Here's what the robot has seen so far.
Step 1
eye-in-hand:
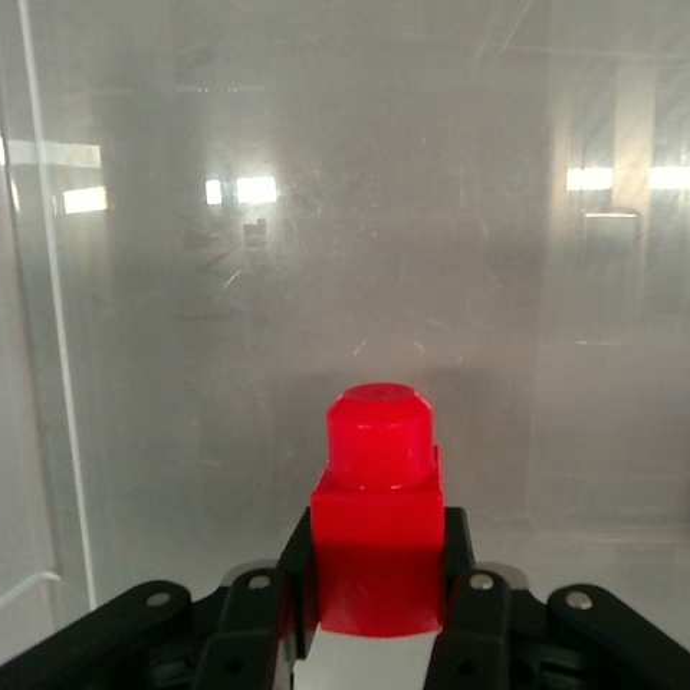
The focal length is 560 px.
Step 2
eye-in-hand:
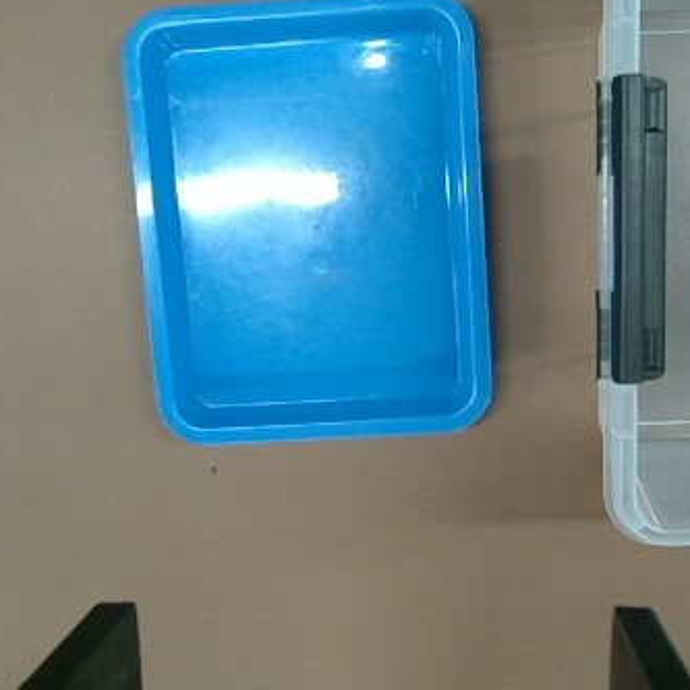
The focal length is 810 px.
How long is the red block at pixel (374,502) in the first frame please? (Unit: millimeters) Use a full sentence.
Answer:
The span of the red block at pixel (374,502) in the first frame along its longest direction is 61 millimeters.
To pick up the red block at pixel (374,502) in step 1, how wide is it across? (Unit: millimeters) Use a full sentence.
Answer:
To grasp the red block at pixel (374,502) in step 1, the gripper must open about 31 millimeters.
